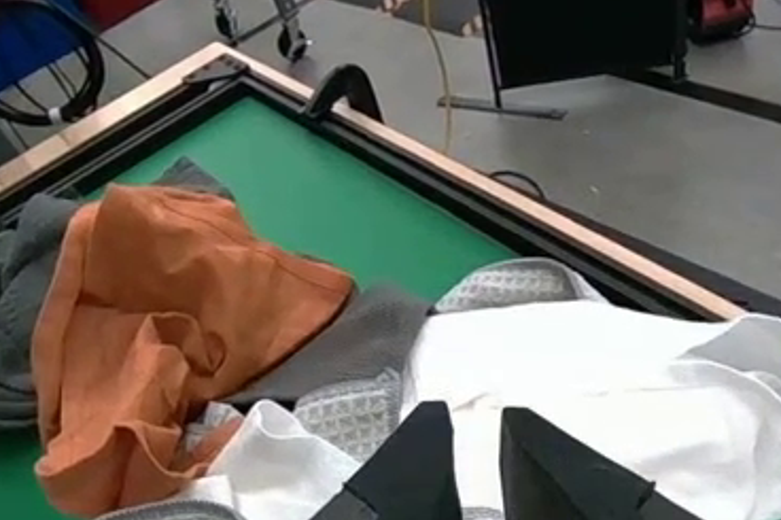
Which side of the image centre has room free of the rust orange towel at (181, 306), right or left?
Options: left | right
right
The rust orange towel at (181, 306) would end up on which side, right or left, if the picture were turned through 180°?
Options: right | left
right
